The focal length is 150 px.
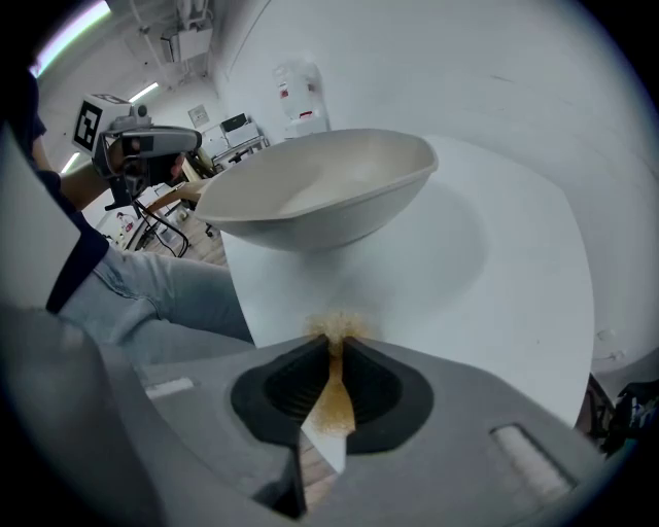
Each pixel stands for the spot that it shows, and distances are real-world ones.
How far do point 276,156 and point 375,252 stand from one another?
26.4 cm

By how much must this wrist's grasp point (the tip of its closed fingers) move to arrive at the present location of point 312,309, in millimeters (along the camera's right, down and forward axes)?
(-15, 2, 60)

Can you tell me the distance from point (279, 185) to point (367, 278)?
241 millimetres

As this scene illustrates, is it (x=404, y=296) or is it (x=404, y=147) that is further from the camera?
(x=404, y=147)

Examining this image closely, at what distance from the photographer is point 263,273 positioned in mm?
207

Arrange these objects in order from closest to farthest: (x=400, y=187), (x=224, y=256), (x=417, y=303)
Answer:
(x=400, y=187), (x=417, y=303), (x=224, y=256)

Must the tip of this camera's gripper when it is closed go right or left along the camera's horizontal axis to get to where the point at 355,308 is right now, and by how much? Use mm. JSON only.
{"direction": "right", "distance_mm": 31}

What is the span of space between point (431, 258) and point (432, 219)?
8.0 centimetres

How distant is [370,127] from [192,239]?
2.68 metres

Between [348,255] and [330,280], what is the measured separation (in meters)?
0.04

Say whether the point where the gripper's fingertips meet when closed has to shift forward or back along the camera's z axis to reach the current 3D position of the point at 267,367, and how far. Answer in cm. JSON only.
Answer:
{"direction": "back", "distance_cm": 4.7}

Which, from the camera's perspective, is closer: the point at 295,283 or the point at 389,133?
the point at 295,283

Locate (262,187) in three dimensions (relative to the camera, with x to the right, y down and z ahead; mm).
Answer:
(-130, -132, 261)

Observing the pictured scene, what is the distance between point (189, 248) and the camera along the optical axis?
177.0cm

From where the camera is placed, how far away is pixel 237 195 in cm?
22.8

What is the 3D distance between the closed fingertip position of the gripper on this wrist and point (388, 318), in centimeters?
7.5

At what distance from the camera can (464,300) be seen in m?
0.14

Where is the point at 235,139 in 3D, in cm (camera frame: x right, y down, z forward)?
(-149.4, -184.2, 182.2)

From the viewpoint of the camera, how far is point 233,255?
0.24 metres

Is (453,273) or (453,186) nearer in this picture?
(453,273)

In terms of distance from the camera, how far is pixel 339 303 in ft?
0.54

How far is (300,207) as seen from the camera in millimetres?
270

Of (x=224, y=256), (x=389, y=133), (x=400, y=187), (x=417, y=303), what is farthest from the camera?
(x=224, y=256)

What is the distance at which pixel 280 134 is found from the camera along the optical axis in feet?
5.46

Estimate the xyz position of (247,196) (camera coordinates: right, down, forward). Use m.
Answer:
(-0.147, -0.110, 0.241)

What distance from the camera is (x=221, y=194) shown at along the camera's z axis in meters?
0.20

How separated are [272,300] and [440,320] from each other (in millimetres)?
187
